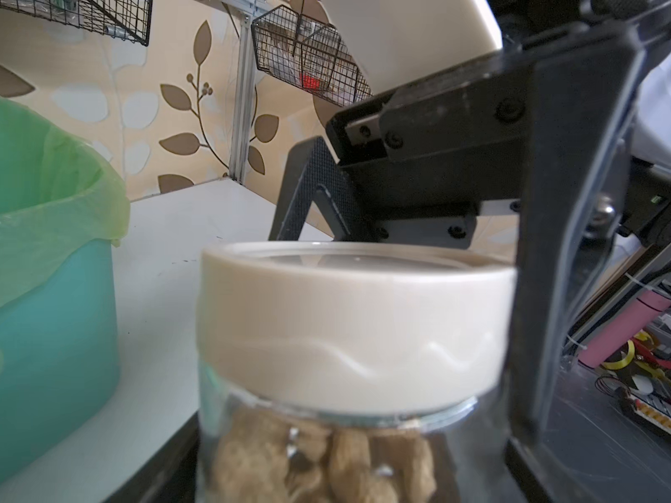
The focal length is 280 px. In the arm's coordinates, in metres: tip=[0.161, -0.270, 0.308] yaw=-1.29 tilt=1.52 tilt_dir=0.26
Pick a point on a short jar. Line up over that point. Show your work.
Short jar: at (230, 430)
Spot straight below the gripper: below the image
Gap right in the image ≈ -0.034 m
Gap up in the image ≈ -0.025 m, ignoring height (the point only appears above the landing spot because of the viewpoint)
Image right, in the arm's axes = (cos(yaw), sin(yaw)) = (cos(-1.29), sin(-1.29)) = (0.277, -0.961)
Image up, in the arm's axes = (-sin(yaw), cos(yaw)) = (0.961, 0.277)
Move = gap right · image right + gap up · image up = -0.034 · (0.277, -0.961) + (-0.025) · (0.961, 0.277) = (-0.033, 0.026) m
Target = tip + move = (0.161, -0.270) + (-0.033, 0.026) = (0.128, -0.244) m
Distance to move = √((-0.033)² + 0.026²) = 0.042 m
Lined up to begin with (within 0.02 m)? 0.042 ≥ 0.02, so no
